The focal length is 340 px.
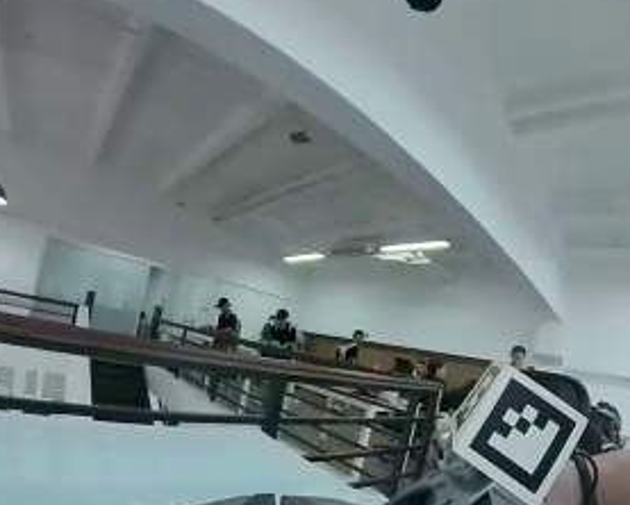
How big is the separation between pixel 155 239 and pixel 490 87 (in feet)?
18.240

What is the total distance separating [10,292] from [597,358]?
29.155 feet

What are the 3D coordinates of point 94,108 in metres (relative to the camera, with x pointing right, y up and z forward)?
(-2.934, 2.118, 4.158)

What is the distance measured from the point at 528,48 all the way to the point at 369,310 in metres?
4.310

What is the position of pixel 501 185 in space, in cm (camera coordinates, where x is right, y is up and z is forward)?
(156.5, 60.4, 281.3)

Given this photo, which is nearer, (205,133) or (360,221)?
(205,133)

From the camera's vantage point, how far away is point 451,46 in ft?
7.920

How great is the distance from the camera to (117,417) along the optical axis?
85.1 cm

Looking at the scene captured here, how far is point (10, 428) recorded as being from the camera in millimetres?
503

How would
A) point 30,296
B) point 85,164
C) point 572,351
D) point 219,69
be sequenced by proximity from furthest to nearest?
1. point 85,164
2. point 30,296
3. point 572,351
4. point 219,69

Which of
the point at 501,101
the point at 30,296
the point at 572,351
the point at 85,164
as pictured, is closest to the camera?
the point at 501,101

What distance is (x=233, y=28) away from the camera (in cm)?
123.6

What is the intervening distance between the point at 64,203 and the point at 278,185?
361.7 cm

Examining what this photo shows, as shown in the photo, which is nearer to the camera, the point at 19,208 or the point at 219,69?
the point at 219,69

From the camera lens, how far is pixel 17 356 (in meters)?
4.223

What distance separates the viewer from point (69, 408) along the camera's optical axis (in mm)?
754

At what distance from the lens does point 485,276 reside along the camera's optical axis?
5.088 meters

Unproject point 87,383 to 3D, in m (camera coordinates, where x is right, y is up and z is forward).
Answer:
(-2.826, -1.536, 3.497)

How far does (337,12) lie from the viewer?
162.1 centimetres

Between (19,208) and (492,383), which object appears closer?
(492,383)

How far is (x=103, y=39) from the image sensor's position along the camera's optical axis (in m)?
3.056

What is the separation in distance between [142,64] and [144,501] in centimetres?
421.8

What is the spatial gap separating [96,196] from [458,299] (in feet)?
20.444
